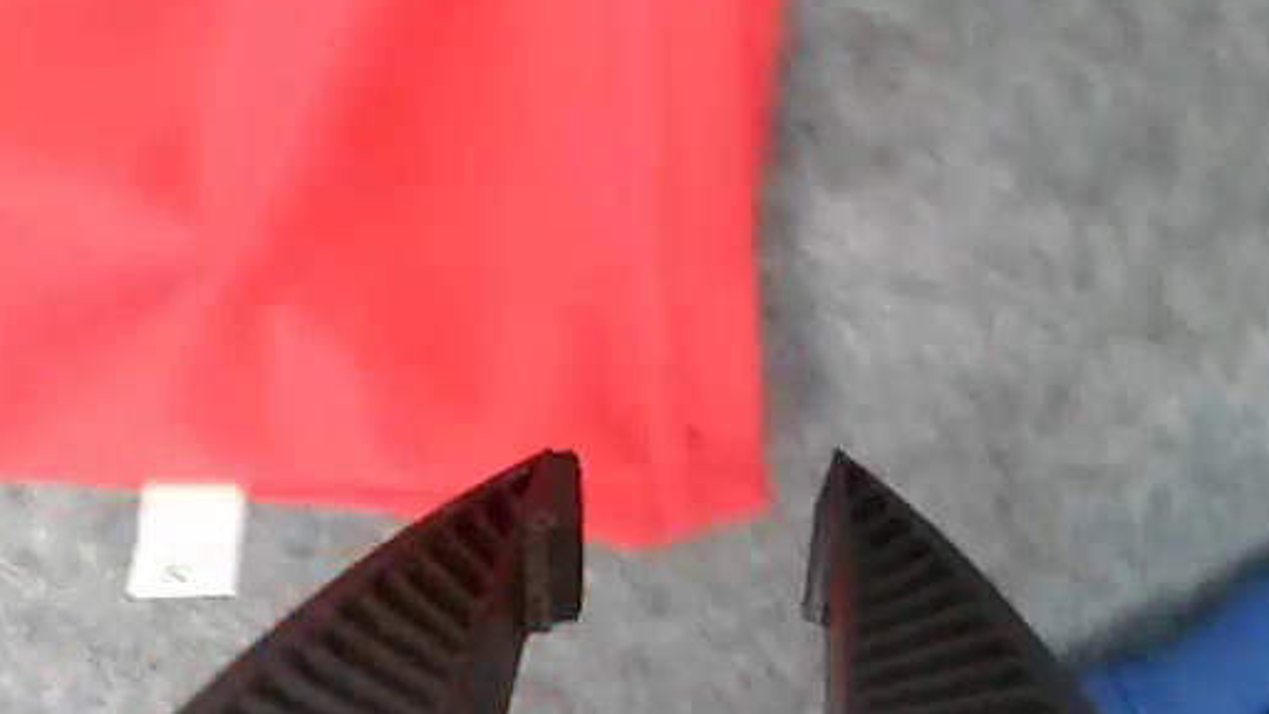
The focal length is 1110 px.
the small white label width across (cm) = 1.8
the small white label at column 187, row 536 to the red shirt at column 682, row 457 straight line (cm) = 8.5
